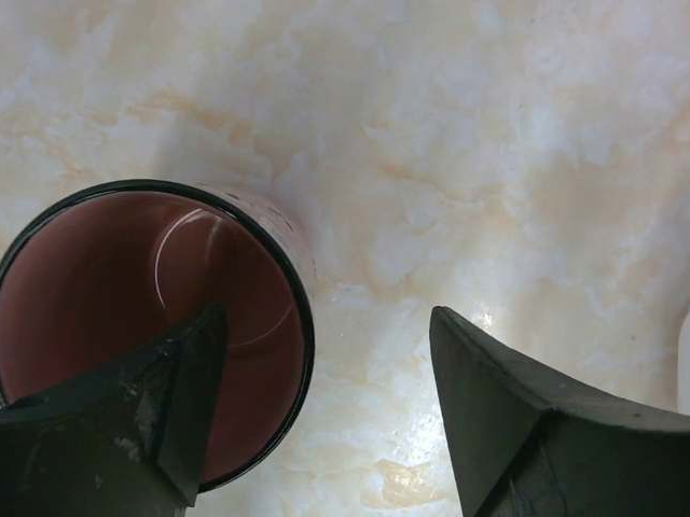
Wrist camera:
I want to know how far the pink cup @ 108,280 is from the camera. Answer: 174 mm
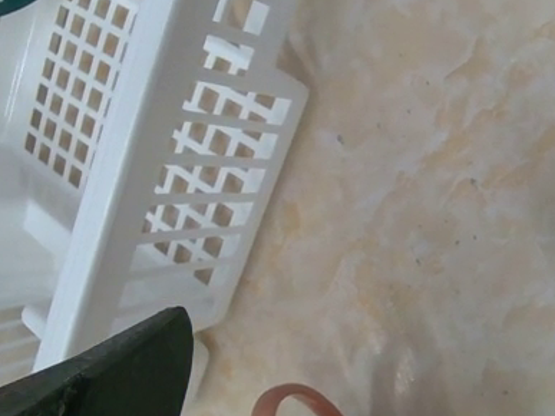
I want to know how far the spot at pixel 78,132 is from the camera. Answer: 478 mm
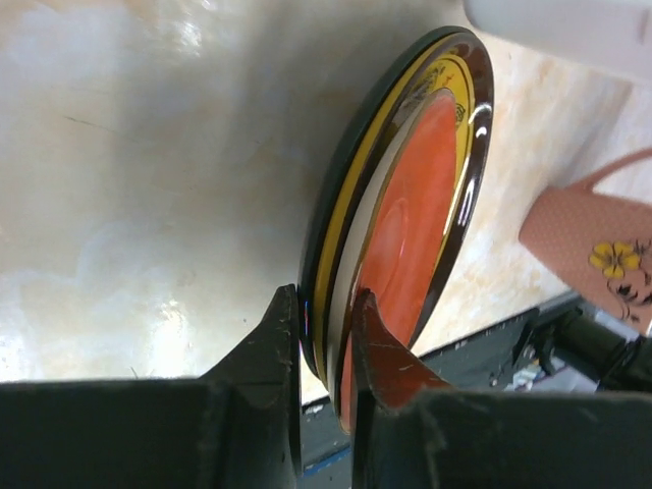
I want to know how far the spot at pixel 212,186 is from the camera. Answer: 154 mm
